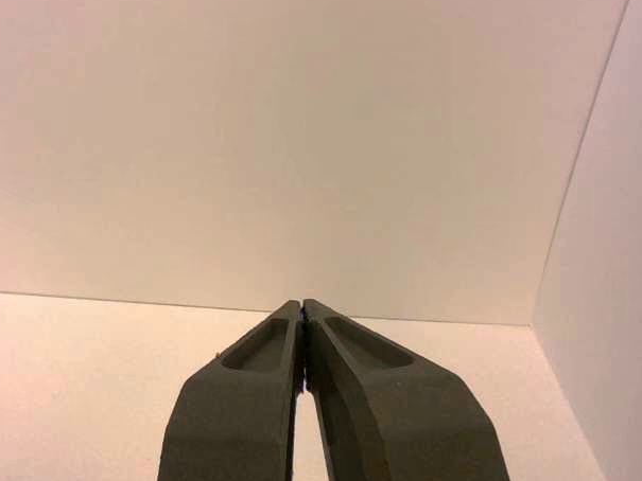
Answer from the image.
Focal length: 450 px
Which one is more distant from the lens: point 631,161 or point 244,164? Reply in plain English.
Point 244,164 is further away.

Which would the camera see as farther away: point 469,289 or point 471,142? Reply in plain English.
It's point 469,289.

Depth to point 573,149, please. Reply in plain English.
21.1 in from the camera.

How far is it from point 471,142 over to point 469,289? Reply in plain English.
Estimated: 8.0 in.

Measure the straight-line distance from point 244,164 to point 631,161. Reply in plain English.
Roughly 15.8 in.

